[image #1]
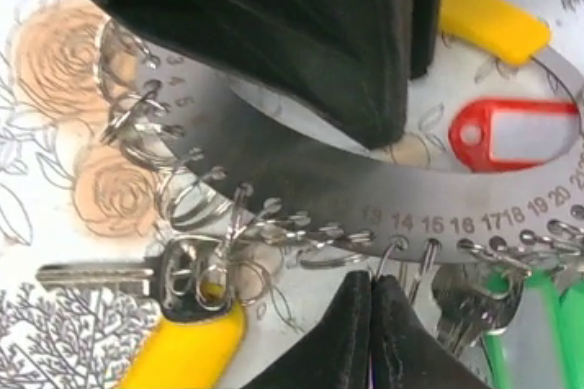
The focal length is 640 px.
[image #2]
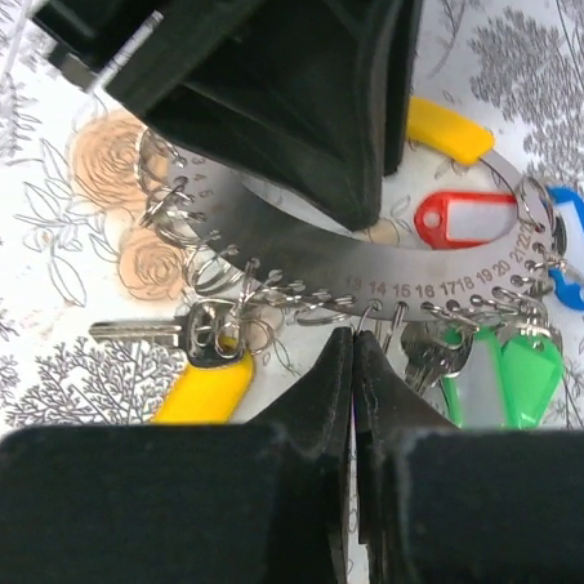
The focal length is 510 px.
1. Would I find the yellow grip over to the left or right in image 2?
Right
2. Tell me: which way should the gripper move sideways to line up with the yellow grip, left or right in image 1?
Right
